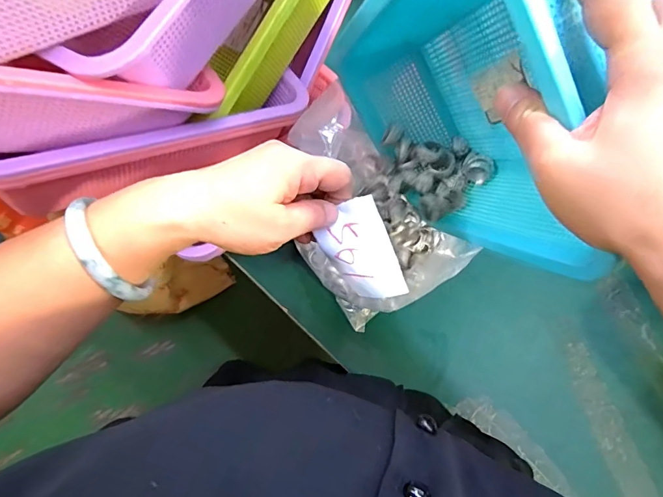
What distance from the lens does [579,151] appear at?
0.493 ft

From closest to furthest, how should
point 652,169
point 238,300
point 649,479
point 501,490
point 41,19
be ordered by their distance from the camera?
point 652,169
point 501,490
point 41,19
point 649,479
point 238,300

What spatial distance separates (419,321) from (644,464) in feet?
1.016

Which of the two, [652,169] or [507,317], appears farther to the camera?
[507,317]

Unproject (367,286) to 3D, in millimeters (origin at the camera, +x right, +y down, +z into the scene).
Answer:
(27, 27, 292)

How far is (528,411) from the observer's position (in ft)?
1.646

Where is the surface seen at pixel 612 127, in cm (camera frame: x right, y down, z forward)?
(10.4, -4.5, 14.5)

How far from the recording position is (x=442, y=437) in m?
0.191

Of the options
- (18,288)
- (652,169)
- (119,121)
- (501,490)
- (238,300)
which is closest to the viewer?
(652,169)

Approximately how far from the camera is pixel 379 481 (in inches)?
6.22

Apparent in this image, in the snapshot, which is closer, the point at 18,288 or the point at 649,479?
the point at 18,288

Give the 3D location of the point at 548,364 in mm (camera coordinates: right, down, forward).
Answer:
(284, 152, 516)

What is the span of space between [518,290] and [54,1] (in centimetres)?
56.7

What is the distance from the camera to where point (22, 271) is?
0.751 feet

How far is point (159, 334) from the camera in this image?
126.4 cm

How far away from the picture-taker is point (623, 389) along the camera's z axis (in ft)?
1.611

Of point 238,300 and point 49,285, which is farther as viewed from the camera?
point 238,300

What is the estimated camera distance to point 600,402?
19.49 inches

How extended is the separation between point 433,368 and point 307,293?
19.2 centimetres

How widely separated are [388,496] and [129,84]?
0.294 metres

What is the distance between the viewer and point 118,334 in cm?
123.0

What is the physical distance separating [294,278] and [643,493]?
19.37 inches

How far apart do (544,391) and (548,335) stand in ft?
0.236
